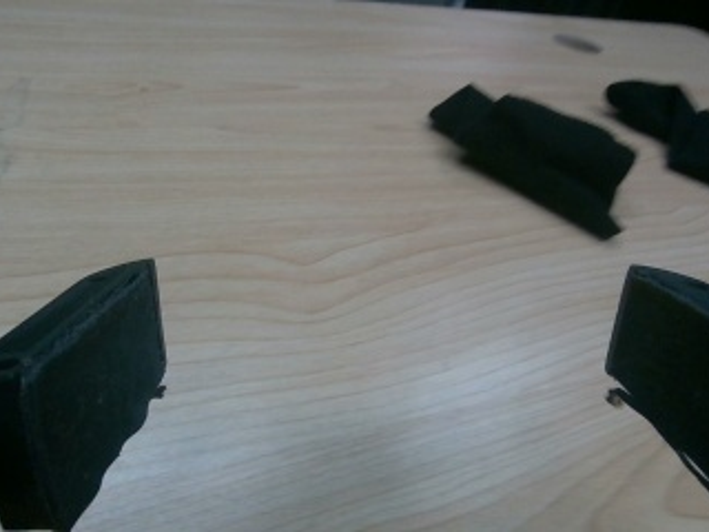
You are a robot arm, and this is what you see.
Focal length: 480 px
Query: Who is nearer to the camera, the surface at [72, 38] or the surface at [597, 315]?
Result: The surface at [597, 315].
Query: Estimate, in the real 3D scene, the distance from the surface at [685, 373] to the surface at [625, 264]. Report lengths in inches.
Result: 6.8in.
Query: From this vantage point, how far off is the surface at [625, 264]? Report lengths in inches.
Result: 9.0in.
